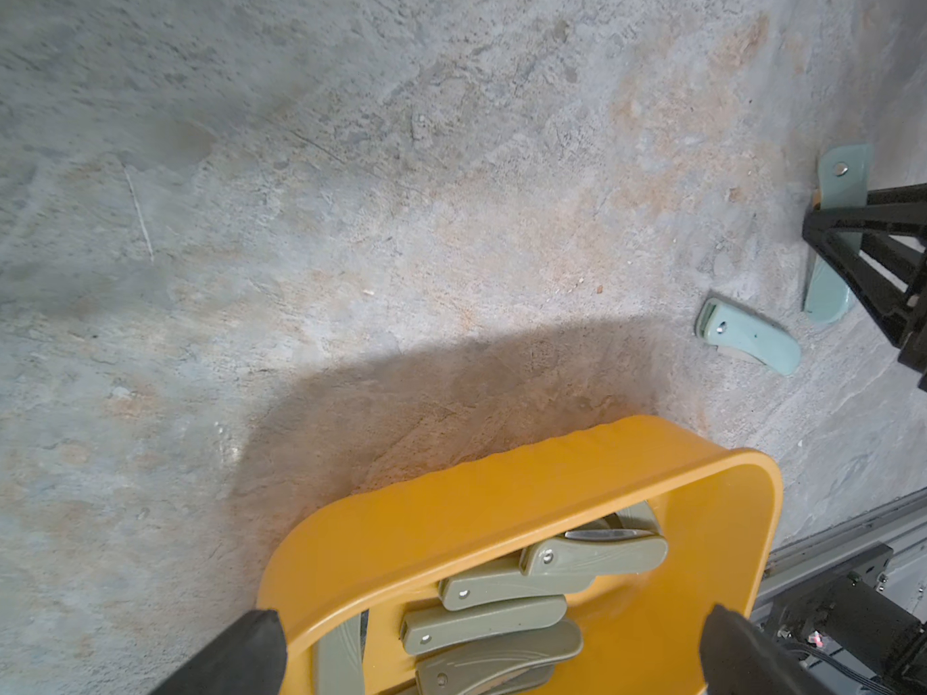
Question: how far is the hand from the yellow tray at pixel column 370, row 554 at the finger tips
Answer: 62 millimetres

